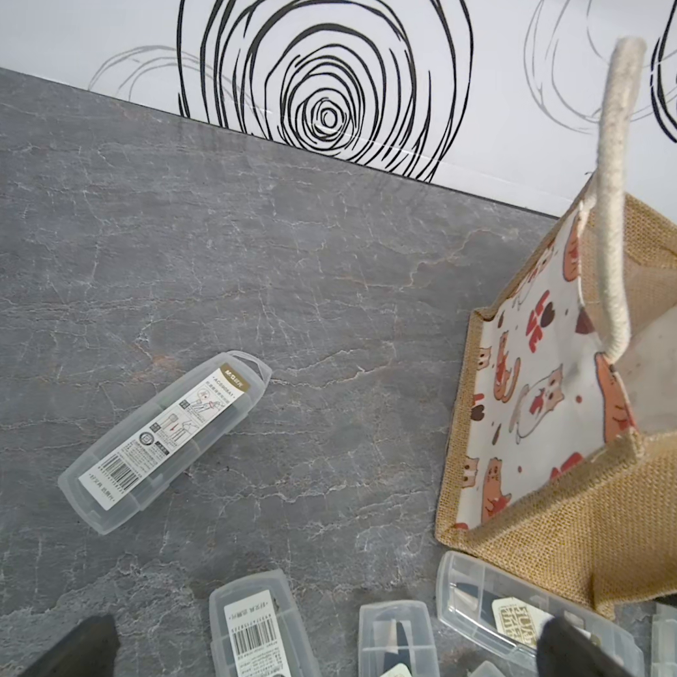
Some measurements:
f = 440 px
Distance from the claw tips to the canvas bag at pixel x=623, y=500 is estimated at 23 centimeters.
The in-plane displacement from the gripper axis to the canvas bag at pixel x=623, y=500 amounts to 17 centimeters right and 8 centimeters down.
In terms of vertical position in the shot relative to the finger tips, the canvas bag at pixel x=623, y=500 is further up.
